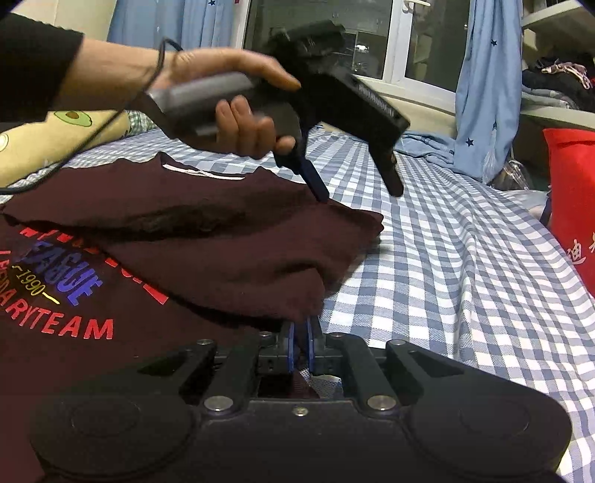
the point at x=276, y=40 vs the point at x=375, y=207 nearer camera: The point at x=276, y=40
camera depth of the point at x=467, y=223: 38 centimeters
depth at the point at x=389, y=208: 40 centimeters
